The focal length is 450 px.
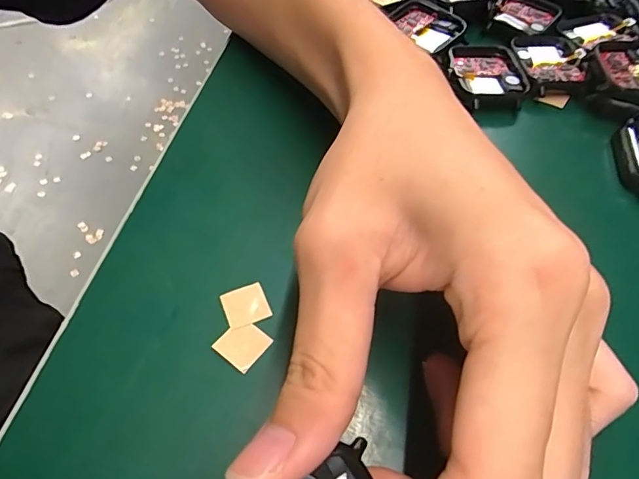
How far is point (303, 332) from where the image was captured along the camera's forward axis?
117 millimetres

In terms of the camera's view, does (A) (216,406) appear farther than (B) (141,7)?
No

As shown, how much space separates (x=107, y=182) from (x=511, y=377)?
123.2 cm

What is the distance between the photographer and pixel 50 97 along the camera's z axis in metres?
1.30

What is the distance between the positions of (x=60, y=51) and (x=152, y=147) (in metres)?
0.57

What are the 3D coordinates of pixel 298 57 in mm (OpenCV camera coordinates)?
(-9, -81, 202)

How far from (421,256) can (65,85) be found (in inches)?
60.61

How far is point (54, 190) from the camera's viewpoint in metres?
1.13

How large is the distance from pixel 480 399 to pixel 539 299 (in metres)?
0.03

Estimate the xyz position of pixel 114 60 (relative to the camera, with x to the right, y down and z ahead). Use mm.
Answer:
(-655, -573, 1446)

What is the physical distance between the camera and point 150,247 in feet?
0.58

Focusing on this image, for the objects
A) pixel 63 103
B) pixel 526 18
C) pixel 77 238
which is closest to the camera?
pixel 526 18

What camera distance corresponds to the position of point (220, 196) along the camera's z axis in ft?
0.65

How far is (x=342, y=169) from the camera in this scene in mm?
133

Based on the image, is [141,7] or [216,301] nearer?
[216,301]

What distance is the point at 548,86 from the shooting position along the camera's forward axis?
0.23 metres

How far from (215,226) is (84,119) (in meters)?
1.30

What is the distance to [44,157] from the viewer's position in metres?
1.20

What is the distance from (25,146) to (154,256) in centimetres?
129.1

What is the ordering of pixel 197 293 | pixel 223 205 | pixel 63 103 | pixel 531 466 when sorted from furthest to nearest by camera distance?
1. pixel 63 103
2. pixel 223 205
3. pixel 197 293
4. pixel 531 466

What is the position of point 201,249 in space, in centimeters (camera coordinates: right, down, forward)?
(-4.7, 0.4, 17.9)

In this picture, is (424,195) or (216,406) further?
(216,406)

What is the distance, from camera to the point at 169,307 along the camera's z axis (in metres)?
0.16
